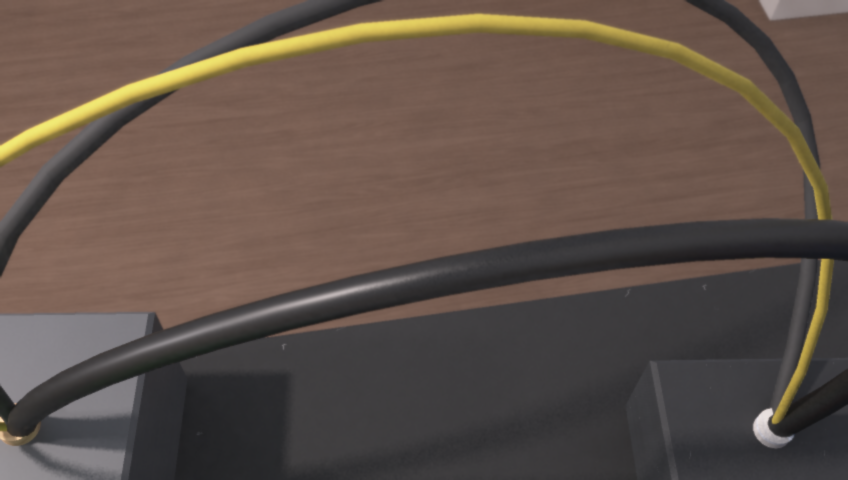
Query: Depth to the surface at (209,8), please. Give it in inches. Roughly is fine. Number only.
Result: 61
Query: Let me know how far beyond the surface at (106,448) the surface at (411,247) sits along the viewing direction. Give it in inches. Roughly is fine. Number only.
Result: 38
Query: How far away does the surface at (203,222) sit from the point where this was shot? Give it in inches. Roughly is fine. Number only.
Result: 51
Query: Can you tell how far the surface at (107,347) is from the camera? Give it in inches. Roughly is fine. Number only.
Result: 13
Query: Check whether the distance from the camera to the surface at (732,227) exceeds 7 inches. Reply YES or NO.
Result: YES.
